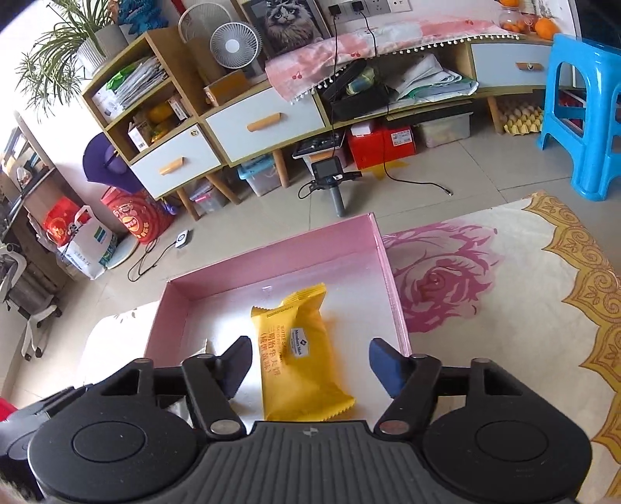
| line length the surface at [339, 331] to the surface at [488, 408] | 20 centimeters |
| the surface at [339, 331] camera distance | 25 centimeters |
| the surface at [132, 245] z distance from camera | 139 centimeters |
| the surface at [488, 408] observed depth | 6 centimeters |
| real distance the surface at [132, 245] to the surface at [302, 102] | 120 centimeters |
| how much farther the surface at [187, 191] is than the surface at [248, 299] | 83 centimeters |
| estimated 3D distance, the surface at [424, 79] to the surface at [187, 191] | 104 centimeters |
